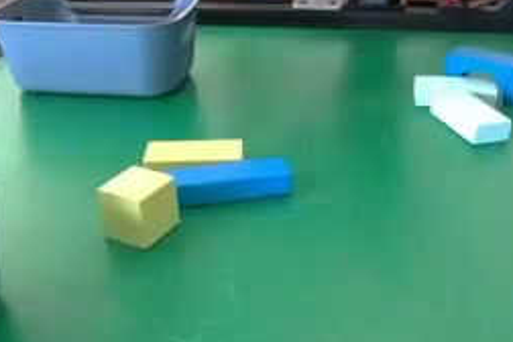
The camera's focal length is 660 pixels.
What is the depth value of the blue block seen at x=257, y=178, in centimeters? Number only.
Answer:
45.6
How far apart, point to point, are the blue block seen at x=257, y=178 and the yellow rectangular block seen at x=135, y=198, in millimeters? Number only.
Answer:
93
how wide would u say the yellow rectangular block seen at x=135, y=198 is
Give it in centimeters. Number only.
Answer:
4.7
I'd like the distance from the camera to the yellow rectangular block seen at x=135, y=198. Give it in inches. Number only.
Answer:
15.7
